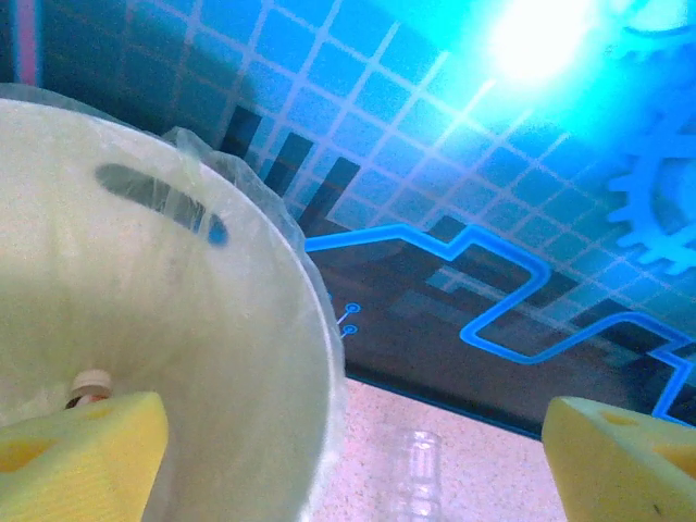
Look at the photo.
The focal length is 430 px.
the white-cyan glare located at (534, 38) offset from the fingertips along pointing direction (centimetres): 23.4
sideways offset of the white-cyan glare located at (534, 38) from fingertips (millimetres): 112 to the right
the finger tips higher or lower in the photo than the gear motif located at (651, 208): lower
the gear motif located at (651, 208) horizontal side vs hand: right
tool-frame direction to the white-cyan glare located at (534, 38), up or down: up
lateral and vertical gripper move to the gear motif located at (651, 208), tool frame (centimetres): 25.1 to the right; 4.9 down
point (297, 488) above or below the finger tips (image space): below
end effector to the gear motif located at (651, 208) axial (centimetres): 27.3
